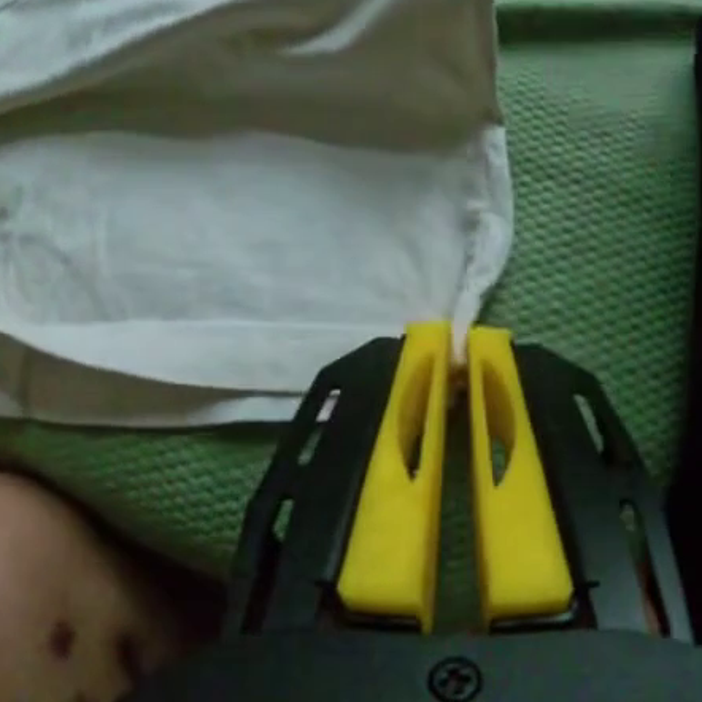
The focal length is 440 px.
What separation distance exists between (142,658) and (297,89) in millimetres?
317

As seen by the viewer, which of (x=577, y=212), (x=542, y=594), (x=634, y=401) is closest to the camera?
(x=542, y=594)

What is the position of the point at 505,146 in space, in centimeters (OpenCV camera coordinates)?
(6.8, -9.6, 18.6)

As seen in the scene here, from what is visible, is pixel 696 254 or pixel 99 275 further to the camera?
pixel 99 275

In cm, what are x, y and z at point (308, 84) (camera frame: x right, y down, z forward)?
(-2.7, -13.1, 20.3)

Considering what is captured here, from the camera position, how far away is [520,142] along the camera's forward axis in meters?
0.197

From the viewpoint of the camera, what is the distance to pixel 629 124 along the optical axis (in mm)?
187

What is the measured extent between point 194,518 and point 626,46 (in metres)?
0.346

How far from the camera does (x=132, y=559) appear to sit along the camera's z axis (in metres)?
0.239

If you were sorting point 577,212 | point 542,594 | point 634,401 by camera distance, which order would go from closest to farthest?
1. point 542,594
2. point 634,401
3. point 577,212

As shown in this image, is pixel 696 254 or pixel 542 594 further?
pixel 696 254

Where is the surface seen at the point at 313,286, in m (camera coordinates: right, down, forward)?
(-0.016, -0.027, 0.192)

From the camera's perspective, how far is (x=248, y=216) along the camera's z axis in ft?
0.674

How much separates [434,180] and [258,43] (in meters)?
0.121

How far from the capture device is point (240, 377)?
18.6 centimetres

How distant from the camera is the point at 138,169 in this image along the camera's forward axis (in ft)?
0.736

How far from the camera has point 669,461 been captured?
149mm

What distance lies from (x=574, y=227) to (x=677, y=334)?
70 mm

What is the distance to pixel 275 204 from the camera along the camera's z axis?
0.206m

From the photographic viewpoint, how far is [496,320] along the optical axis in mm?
177

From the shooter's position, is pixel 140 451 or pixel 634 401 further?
pixel 140 451

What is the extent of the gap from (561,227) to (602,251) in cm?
2.3

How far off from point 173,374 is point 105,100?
182 millimetres
